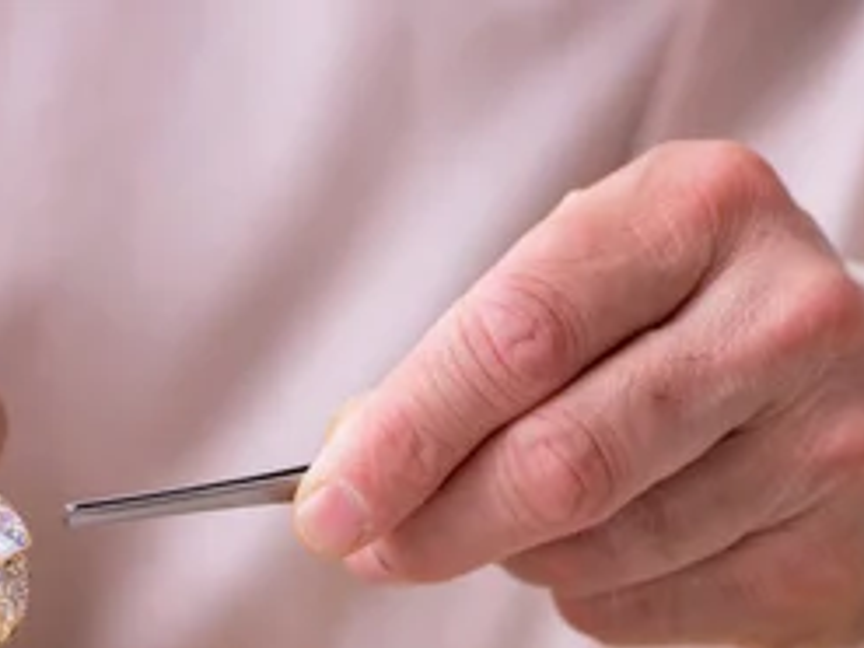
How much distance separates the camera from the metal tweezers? 754 mm.
